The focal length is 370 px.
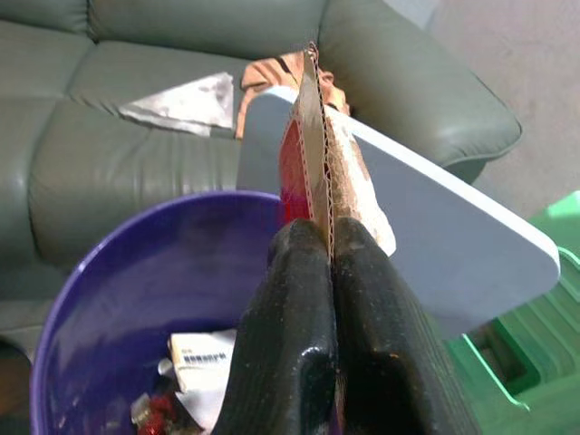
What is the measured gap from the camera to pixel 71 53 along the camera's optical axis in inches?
30.84

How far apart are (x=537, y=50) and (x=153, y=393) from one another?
1166 mm

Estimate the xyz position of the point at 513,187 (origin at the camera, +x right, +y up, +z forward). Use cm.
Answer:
(62.7, 6.8, 102.8)

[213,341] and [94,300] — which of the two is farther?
[213,341]

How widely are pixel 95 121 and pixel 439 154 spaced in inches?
22.76

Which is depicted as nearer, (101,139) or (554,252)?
(554,252)

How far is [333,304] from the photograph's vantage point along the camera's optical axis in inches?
2.71

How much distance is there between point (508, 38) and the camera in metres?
1.057

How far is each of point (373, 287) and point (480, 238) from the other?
0.363 m

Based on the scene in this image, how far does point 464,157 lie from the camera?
0.629 m

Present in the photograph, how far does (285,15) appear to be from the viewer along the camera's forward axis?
2.884 ft

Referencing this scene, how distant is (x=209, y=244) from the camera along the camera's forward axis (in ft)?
1.269

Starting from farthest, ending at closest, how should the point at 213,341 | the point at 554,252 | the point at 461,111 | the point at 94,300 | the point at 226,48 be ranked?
the point at 226,48, the point at 461,111, the point at 213,341, the point at 554,252, the point at 94,300

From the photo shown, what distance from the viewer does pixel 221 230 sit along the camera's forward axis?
378 mm

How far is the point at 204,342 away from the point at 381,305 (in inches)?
18.85

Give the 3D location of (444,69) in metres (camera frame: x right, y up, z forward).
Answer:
(0.325, 0.298, 0.772)

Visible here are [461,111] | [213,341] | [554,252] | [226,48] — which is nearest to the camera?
[554,252]

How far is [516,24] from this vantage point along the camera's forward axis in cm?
103.5

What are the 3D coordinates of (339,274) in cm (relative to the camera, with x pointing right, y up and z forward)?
(1.0, -1.2, 7.1)

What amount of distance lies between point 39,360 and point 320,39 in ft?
3.011

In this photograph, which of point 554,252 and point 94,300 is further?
point 554,252

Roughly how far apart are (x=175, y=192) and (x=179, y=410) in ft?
0.972

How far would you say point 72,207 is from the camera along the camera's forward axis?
1.706 feet
